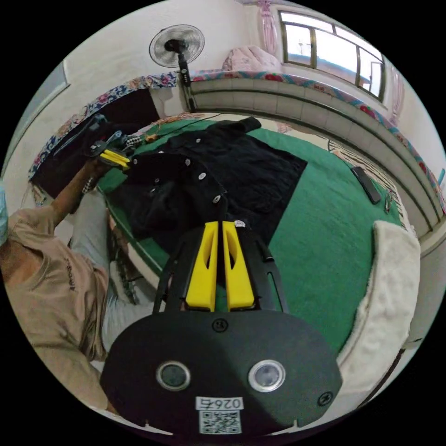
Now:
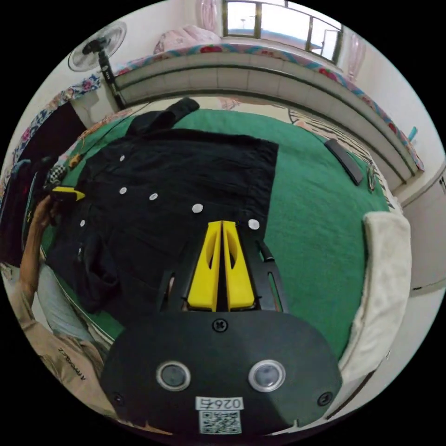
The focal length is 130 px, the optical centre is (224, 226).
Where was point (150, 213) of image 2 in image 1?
[221, 178]
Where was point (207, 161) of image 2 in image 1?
[263, 161]
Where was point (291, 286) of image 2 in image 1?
[305, 246]
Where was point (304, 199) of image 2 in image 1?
[324, 197]
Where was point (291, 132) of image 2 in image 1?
[325, 156]
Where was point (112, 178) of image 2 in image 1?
[193, 155]
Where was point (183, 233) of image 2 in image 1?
[241, 193]
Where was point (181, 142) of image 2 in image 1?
[247, 146]
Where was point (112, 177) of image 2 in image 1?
[194, 154]
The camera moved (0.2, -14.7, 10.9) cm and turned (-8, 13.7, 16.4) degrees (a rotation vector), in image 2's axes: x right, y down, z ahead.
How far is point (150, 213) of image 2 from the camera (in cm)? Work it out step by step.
Same point in image 1: (221, 178)
Lens distortion: too large to triangulate
Depth ≈ 22.9 cm
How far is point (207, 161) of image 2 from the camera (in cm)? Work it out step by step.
Same point in image 1: (263, 161)
Lens distortion: too large to triangulate
Depth ≈ 27.3 cm
